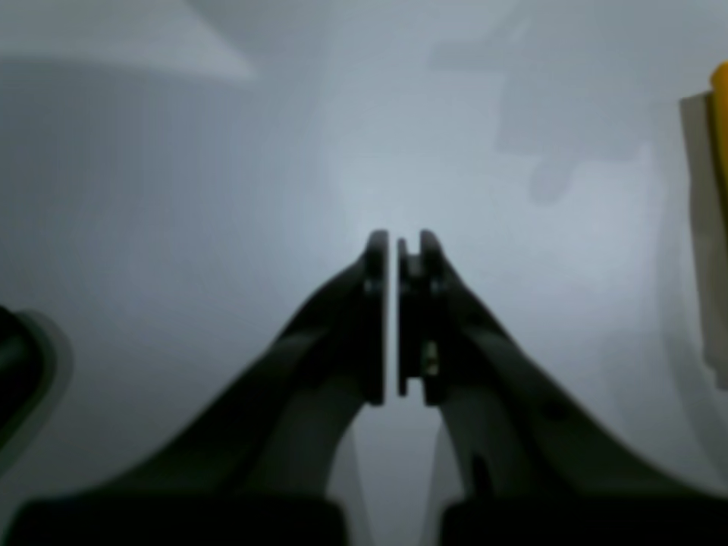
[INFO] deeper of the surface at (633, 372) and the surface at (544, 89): The surface at (544, 89).
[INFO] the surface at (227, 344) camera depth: 23.0 cm.
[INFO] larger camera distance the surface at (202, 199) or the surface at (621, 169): The surface at (202, 199).
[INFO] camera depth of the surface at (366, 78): 25.1 cm.
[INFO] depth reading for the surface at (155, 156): 26.6 cm.
